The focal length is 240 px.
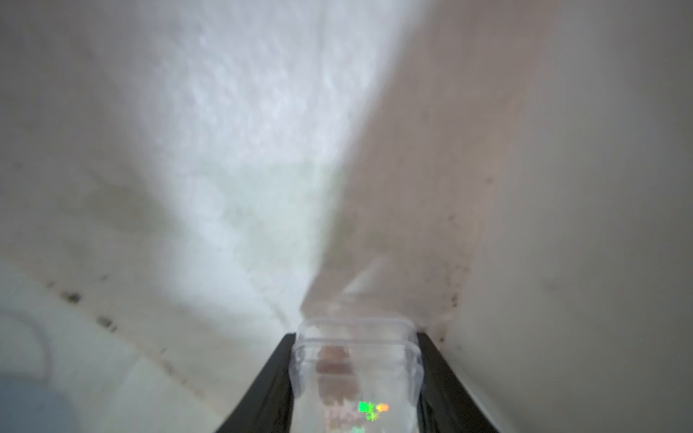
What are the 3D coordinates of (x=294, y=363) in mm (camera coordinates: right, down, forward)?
(-16, 44, 76)

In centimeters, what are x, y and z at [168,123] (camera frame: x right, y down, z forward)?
(-4.3, -2.1, 5.9)

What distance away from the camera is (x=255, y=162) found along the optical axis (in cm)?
6.4

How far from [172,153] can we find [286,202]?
0.103 ft

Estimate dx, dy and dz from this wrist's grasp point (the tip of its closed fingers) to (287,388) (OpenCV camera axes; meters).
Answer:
(-0.018, -0.003, -0.024)

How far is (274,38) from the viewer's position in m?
0.048

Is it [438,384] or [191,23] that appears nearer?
[191,23]

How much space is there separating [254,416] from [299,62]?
78mm

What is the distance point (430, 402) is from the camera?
66mm

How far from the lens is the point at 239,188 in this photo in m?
0.069

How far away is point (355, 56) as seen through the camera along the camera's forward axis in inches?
1.92

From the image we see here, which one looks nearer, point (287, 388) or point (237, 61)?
point (237, 61)

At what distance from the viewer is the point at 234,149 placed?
0.203ft

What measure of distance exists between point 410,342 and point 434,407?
1.9cm

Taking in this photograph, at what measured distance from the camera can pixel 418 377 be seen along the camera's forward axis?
7.5 centimetres

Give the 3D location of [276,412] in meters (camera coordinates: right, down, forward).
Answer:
(-0.018, 0.048, 0.062)

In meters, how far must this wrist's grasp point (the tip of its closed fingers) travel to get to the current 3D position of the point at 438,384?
0.037

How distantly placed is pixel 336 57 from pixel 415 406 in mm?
94

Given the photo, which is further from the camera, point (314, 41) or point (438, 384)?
point (438, 384)

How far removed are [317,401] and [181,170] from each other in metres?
0.078

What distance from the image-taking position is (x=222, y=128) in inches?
2.32

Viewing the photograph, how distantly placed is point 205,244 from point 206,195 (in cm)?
1.5

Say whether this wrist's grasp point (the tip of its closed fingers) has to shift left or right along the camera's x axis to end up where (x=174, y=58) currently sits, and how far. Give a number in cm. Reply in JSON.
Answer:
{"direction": "left", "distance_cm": 3.7}

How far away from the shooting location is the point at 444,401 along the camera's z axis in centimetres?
6.5
